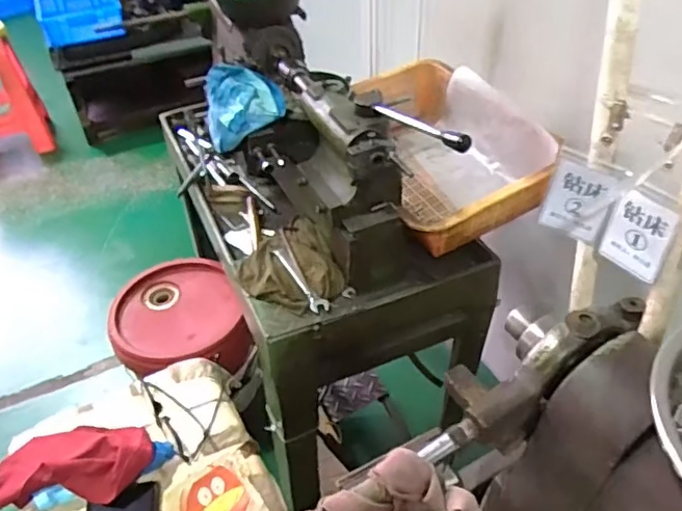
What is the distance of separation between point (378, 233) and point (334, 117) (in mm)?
166

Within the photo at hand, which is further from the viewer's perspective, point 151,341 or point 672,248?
point 151,341

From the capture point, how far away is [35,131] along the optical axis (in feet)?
8.213

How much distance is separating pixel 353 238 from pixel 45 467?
1.478ft

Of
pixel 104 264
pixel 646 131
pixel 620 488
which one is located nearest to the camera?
pixel 620 488

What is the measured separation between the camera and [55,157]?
2609mm

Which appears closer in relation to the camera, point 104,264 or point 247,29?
point 247,29

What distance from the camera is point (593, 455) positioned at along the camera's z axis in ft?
1.378

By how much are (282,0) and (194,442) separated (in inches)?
26.37

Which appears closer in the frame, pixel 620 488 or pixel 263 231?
pixel 620 488

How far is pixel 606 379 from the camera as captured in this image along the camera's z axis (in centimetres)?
41.7

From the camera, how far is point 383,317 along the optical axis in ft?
2.849

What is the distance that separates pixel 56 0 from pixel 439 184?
2069mm

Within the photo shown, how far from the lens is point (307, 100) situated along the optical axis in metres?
0.825

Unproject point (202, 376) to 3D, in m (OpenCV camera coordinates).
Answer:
(-0.181, 0.158, 0.777)

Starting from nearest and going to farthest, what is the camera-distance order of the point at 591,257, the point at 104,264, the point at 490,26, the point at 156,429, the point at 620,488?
the point at 620,488 < the point at 591,257 < the point at 156,429 < the point at 490,26 < the point at 104,264

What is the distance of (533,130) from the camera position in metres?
0.928

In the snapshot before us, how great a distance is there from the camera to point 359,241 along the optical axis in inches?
31.57

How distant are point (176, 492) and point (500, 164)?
0.709m

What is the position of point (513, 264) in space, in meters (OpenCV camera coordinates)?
(0.368, 0.019, 1.272)

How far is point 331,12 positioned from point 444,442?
1.468 m

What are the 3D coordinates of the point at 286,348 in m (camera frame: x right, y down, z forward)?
(-0.074, 0.126, 0.804)

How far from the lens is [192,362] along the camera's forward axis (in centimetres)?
80.0
